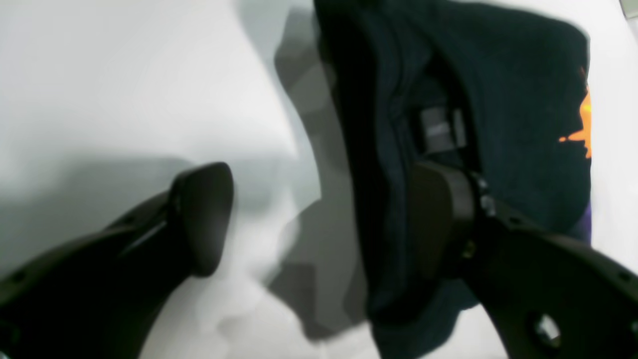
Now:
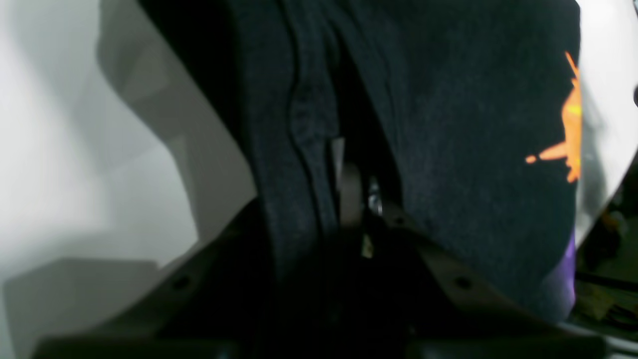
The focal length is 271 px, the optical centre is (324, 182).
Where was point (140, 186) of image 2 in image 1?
[276, 76]
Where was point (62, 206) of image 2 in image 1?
[232, 63]
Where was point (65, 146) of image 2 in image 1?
[250, 34]
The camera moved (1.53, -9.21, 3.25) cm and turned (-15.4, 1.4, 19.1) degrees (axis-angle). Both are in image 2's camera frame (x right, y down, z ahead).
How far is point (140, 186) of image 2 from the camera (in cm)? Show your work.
Match in image 1: (276, 76)
Lens distortion: small
With the camera's turn undone = (276, 76) rotated by (15.4, -1.4, -19.1) degrees = (211, 8)
Parallax in y = 8 - 186 = -178 px
Pixels from centre = 8 - 182 = -174 px
Depth = (focal length * move down - pixels from centre * move ahead) / parallax = (271 * (-9.21) - (-174) * 3.25) / (-178) = (-2495.91 - (-565.5)) / (-178) = -1930.41 / (-178) = 10.8 cm
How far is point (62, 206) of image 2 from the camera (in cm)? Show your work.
Match in image 1: (232, 63)
Lens distortion: small
With the camera's turn undone = (232, 63) rotated by (15.4, -1.4, -19.1) degrees = (156, 9)
Parallax in y = 9 - 206 = -197 px
Pixels from centre = 9 - 182 = -173 px
Depth = (focal length * move down - pixels from centre * move ahead) / parallax = (271 * (-9.21) - (-173) * 3.25) / (-197) = (-2495.91 - (-562.25)) / (-197) = -1933.66 / (-197) = 9.8 cm
